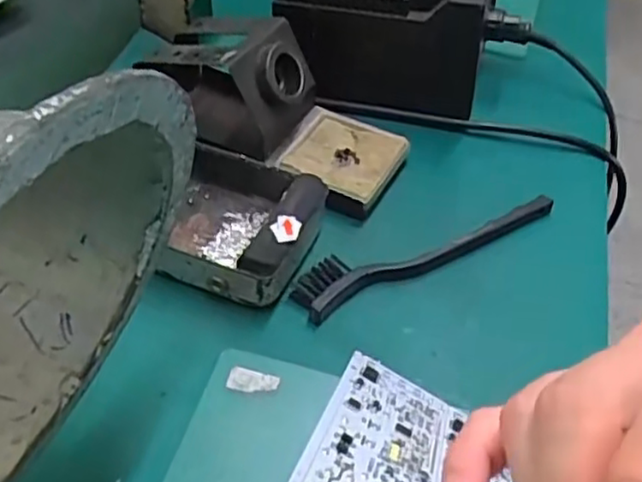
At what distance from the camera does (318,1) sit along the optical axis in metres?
0.44

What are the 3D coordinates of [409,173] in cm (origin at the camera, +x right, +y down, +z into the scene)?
(6.3, -4.8, 48.2)

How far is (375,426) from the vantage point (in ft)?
0.83

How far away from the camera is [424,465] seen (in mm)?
246

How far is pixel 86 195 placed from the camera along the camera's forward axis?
9.79 inches

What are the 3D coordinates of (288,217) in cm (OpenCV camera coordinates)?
(-1.6, -1.2, 34.3)

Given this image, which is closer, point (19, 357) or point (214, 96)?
point (19, 357)

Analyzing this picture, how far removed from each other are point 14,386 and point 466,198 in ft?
1.07

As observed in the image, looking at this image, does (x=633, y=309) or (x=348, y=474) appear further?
(x=633, y=309)

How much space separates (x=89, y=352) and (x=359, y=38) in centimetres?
28.7

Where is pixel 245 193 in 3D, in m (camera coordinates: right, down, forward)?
(-0.045, -0.028, 0.402)

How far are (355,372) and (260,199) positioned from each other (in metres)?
0.15

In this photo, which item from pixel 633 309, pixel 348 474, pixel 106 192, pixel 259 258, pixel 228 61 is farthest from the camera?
pixel 633 309

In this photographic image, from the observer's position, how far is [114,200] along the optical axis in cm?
25.1

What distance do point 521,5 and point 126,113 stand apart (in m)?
0.61

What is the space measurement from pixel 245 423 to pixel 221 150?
0.16 meters

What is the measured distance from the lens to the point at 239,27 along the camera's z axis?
417 mm

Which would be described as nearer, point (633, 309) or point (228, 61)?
point (228, 61)

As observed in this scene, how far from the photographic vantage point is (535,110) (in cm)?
50.3

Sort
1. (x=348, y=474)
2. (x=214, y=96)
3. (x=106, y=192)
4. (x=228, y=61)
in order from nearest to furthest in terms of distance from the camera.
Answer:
(x=348, y=474)
(x=106, y=192)
(x=228, y=61)
(x=214, y=96)

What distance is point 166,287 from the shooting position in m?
0.36

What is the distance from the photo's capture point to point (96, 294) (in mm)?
265

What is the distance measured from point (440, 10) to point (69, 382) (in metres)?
0.29
